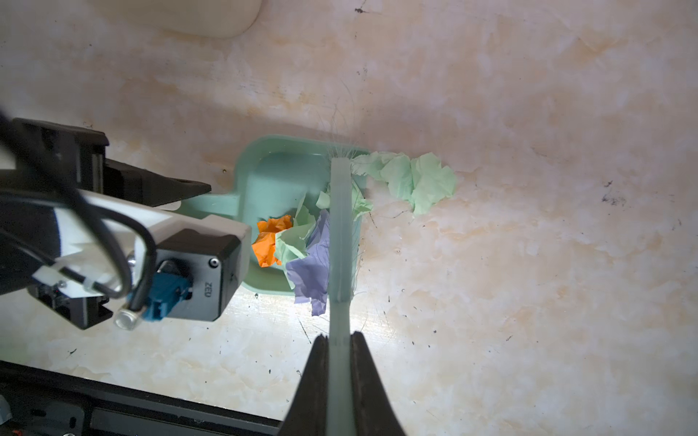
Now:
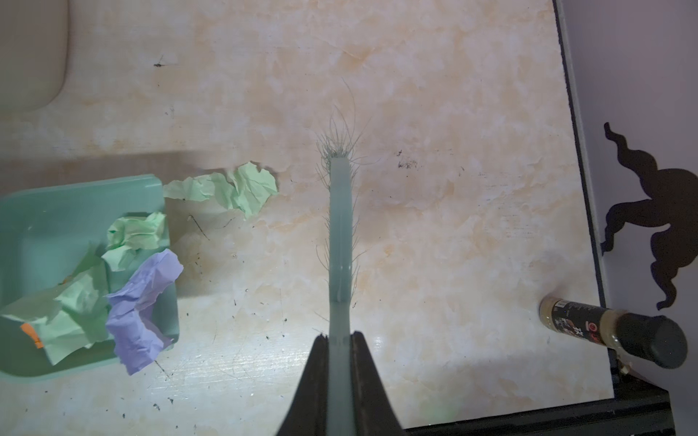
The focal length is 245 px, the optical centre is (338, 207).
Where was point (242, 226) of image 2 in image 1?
[413, 223]
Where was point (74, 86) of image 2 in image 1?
[269, 18]
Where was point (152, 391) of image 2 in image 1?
[297, 358]
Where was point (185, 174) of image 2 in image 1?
[369, 148]
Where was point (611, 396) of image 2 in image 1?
out of view
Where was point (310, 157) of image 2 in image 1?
[503, 163]
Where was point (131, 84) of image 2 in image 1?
[327, 28]
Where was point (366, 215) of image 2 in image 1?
[548, 246]
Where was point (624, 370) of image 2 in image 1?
out of view
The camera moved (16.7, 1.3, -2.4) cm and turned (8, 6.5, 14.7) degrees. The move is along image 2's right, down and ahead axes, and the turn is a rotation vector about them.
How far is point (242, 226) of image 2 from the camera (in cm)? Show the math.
Same point in image 1: (413, 223)
Lens distortion: small
Corrected for the turn = (413, 223) rotated by (-8, -6.5, -14.7) degrees = (390, 241)
Parallax in x = 390 − 242 = 148 px
Pixels from centre = 390 − 338 = 52 px
Depth = (focal length × move right − pixels from centre × move ahead) / parallax = (245 × 16.7 − 52 × (-2.4)) / 148 = (4091.5 − (-124.8)) / 148 = 4216.3 / 148 = 28.5 cm
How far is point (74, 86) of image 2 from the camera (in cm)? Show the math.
Same point in image 1: (269, 18)
Lens distortion: small, but non-square pixels can throw off triangulation
Depth by eye ≈ 28.0 cm
